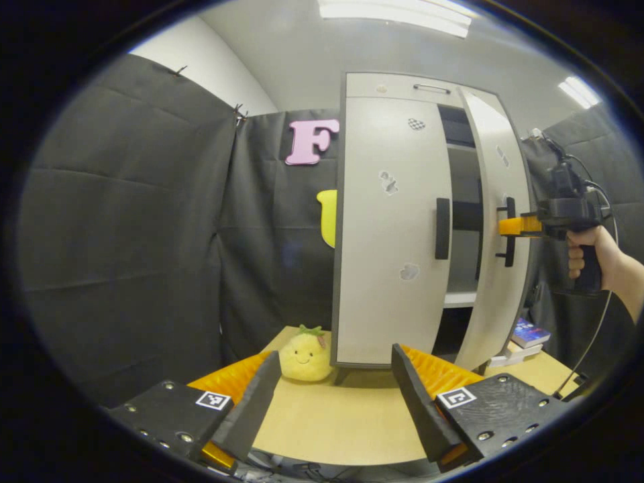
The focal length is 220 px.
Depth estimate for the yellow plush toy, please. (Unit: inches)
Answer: ~21.6 inches.
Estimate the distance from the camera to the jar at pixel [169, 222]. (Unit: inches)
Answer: I can't tell, because I don't see any jar.
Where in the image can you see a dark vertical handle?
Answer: [442, 228]
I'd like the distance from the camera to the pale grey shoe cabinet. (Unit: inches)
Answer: ~17.3 inches.
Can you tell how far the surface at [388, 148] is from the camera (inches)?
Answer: ~17.3 inches.
